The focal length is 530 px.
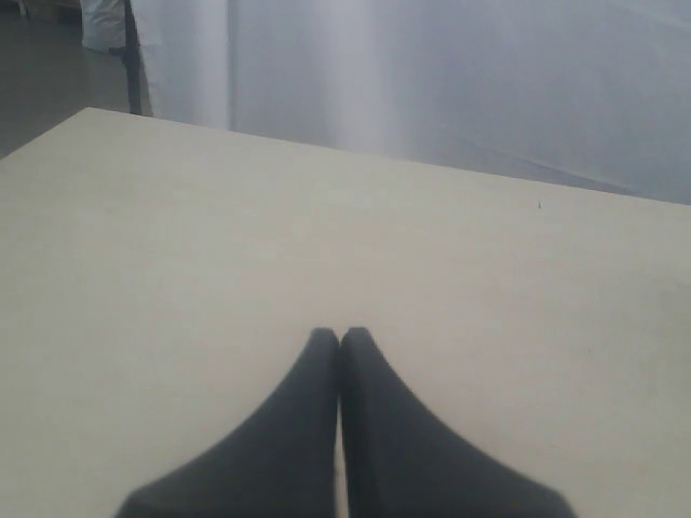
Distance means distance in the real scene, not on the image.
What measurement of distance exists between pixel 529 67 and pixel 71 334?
828 millimetres

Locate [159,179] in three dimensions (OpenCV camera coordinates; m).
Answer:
(-0.195, -0.059, 0.562)

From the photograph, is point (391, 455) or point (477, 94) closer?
point (391, 455)

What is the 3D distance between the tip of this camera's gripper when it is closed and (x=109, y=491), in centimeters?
21.7

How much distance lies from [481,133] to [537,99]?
0.358ft

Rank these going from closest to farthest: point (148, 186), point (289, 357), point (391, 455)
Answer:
point (391, 455) → point (289, 357) → point (148, 186)

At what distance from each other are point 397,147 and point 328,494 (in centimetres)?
94.4

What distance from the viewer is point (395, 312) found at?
43.2 centimetres

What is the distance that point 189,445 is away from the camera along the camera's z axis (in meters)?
0.301

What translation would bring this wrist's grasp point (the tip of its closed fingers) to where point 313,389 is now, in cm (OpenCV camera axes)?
(-0.7, -0.7, -3.3)

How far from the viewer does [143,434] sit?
302 mm

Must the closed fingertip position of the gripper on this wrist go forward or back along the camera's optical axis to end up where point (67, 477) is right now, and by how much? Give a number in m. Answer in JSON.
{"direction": "forward", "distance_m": 0.155}

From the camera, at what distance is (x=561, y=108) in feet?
3.142

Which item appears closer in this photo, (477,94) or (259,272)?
(259,272)

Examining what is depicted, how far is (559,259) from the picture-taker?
1.810 ft

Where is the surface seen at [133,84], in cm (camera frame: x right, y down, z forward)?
(-36.4, -26.1, 92.6)

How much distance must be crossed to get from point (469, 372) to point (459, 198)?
29.9cm

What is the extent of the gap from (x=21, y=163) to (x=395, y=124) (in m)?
0.598

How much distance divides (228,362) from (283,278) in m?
0.105

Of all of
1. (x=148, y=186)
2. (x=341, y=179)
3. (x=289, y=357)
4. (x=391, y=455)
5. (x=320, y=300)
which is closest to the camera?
(x=391, y=455)

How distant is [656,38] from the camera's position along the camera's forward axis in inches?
34.95

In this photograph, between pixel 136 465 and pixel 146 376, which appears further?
pixel 146 376

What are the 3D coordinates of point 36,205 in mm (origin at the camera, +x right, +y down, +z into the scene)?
(-276, -27, 482)

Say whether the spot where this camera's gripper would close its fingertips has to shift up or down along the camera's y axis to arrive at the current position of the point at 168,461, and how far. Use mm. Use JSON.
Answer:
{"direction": "down", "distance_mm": 91}

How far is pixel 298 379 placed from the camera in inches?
3.57

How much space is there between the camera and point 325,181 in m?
0.622

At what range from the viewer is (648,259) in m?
0.581
